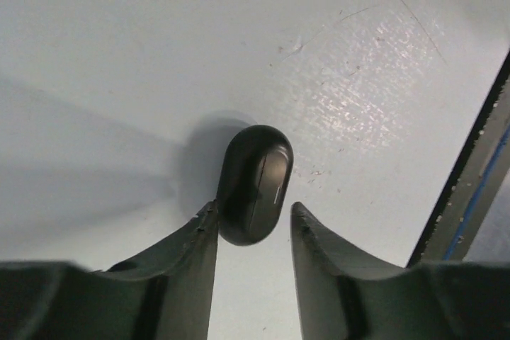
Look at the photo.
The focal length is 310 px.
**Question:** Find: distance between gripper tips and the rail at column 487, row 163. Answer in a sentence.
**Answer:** The straight-line distance between the gripper tips and the rail at column 487, row 163 is 34.6 centimeters.

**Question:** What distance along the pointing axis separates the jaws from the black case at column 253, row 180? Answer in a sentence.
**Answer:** The axial distance from the jaws to the black case at column 253, row 180 is 1.1 centimeters.

